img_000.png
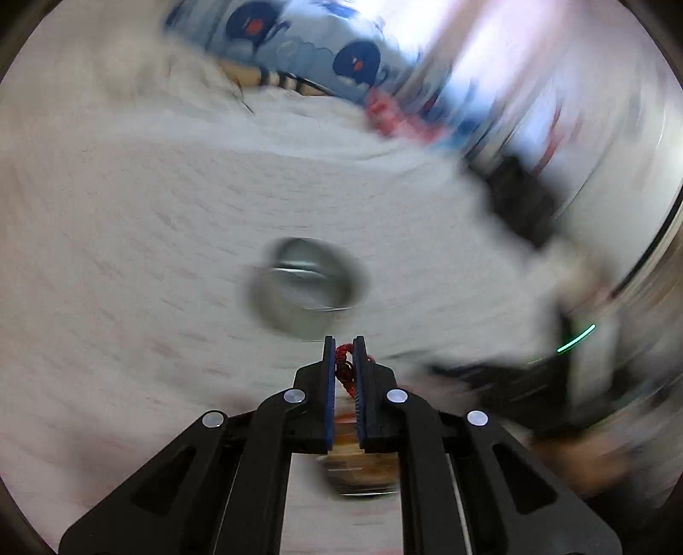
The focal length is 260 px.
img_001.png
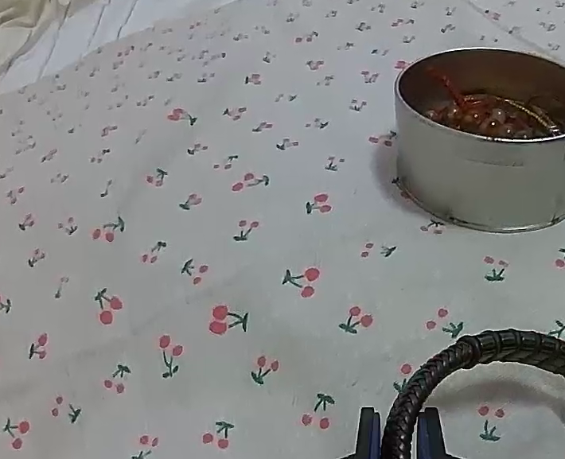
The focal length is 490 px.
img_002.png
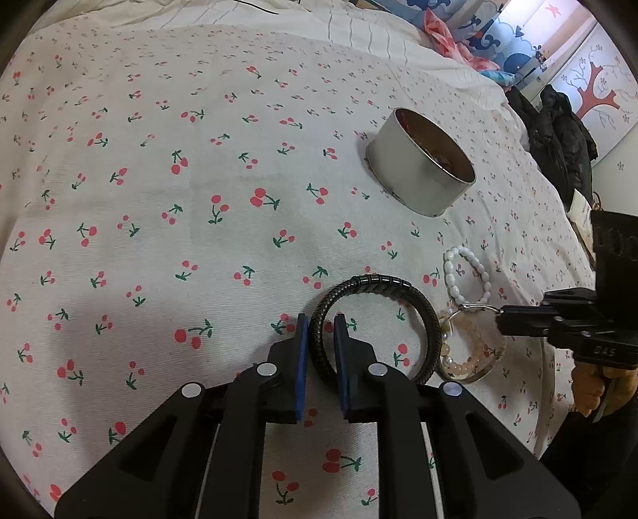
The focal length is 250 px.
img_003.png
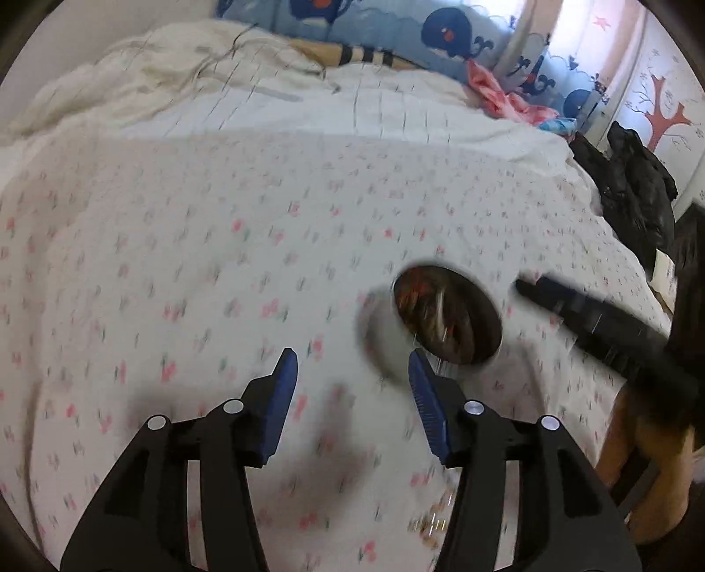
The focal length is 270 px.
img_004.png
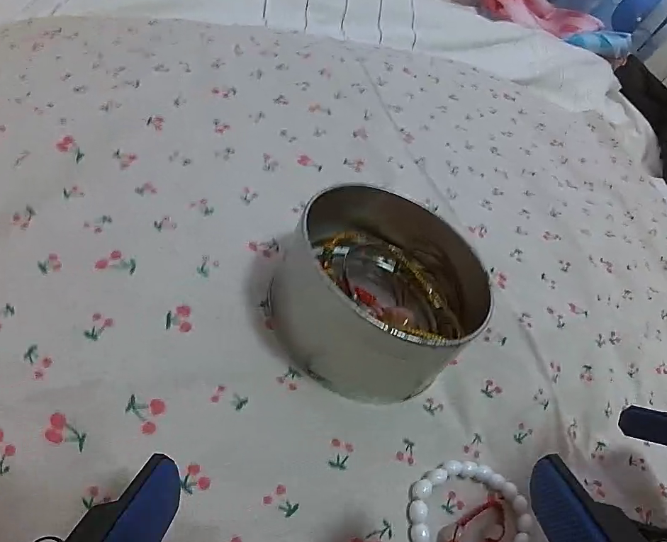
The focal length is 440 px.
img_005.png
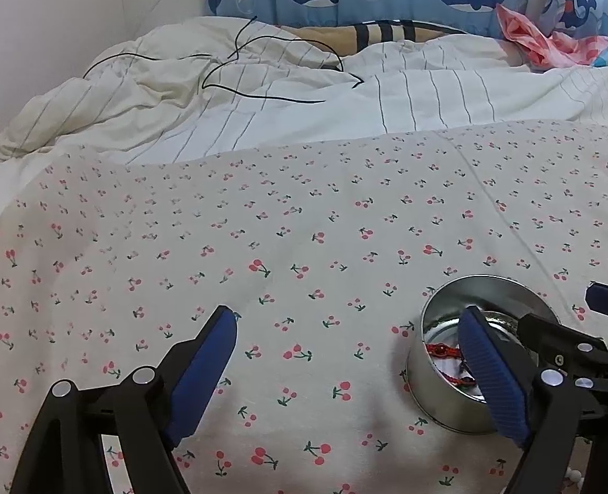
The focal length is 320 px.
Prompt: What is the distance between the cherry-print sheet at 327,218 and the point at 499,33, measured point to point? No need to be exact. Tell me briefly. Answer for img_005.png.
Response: About 38 inches.

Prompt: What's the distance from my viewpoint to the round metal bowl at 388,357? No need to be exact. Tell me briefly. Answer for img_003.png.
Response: That's 7 inches.

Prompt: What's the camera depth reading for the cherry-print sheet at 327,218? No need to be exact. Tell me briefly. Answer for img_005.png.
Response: The cherry-print sheet at 327,218 sits about 13 inches away.

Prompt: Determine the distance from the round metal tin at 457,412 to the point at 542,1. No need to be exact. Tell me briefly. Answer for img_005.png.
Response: Approximately 44 inches.

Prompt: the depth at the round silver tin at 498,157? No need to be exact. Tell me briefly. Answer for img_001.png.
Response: It's about 7 inches away.

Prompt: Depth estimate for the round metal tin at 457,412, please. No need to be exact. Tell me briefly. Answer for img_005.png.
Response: It's about 6 inches away.

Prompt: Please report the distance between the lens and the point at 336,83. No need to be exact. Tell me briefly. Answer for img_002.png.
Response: It's about 10 inches away.

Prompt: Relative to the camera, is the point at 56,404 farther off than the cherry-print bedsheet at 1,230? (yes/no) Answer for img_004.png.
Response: no

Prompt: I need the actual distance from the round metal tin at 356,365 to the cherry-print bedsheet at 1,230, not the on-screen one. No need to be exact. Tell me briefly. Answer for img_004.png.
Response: It comes to 7 inches.

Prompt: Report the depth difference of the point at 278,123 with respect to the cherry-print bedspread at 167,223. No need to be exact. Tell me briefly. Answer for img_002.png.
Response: Something like 2 inches.

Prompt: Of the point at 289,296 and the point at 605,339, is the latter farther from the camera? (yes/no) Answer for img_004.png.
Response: yes

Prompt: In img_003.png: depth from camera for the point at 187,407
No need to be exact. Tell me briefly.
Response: Its depth is about 6 inches.

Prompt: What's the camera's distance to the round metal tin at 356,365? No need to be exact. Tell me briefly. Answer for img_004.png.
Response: Somewhere near 7 inches.

